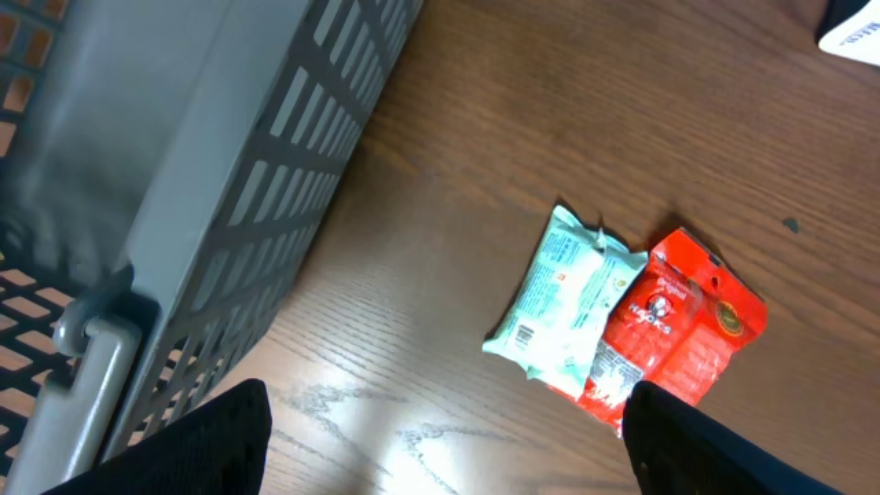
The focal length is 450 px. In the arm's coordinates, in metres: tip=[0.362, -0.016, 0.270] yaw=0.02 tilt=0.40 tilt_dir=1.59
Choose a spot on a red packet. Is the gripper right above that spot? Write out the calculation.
Red packet: at (689, 316)
Where the gripper would land: (442, 268)
Offset right in the image ≈ 0.187 m
Offset up in the image ≈ -0.031 m
Image right, in the arm's axes = (cos(yaw), sin(yaw)) = (cos(0.02), sin(0.02)) = (1.000, 0.020)
Image up, in the arm's axes = (-sin(yaw), cos(yaw)) = (-0.020, 1.000)
Move = offset right * image right + offset up * image up = 0.187 * (1.000, 0.020) + (-0.031) * (-0.020, 1.000) = (0.188, -0.027) m
New position = tip + move = (0.362, -0.016) + (0.188, -0.027) = (0.550, -0.043) m
Distance to move = sqrt(0.188^2 + (-0.027)^2) = 0.190 m
Lined up (within 0.02 m)? 0.190 >= 0.02, so no
